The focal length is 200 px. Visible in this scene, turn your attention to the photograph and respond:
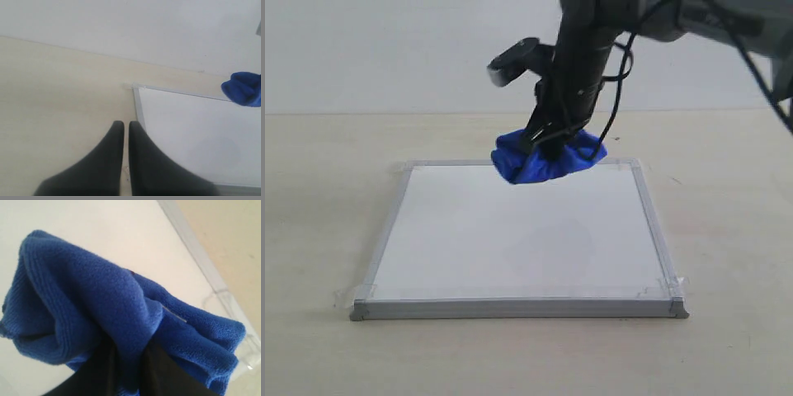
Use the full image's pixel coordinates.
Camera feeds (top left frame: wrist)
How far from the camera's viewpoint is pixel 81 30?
632 mm

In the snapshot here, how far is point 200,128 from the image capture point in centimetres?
43.3

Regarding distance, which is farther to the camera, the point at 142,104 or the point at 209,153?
the point at 142,104

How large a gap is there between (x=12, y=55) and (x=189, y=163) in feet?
1.664

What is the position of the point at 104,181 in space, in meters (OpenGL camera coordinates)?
(-0.007, -0.026, -0.057)

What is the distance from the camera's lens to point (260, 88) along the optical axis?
11.02 inches

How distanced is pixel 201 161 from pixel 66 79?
0.352 m

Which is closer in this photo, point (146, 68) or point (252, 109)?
point (252, 109)

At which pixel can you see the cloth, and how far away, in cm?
[243, 87], 29.7 cm

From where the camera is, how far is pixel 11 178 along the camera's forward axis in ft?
0.914

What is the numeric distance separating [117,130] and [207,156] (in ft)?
1.050

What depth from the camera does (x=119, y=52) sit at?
0.684 metres

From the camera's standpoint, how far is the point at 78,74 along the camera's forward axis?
532mm

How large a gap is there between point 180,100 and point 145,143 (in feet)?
1.471

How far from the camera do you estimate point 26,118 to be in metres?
0.369

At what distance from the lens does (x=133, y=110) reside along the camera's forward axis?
1.451 ft

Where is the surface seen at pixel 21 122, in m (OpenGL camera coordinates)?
(-0.191, -0.059, -0.359)
